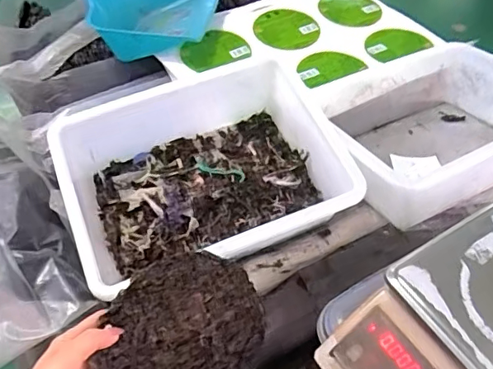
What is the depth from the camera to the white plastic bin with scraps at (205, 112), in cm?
69.2
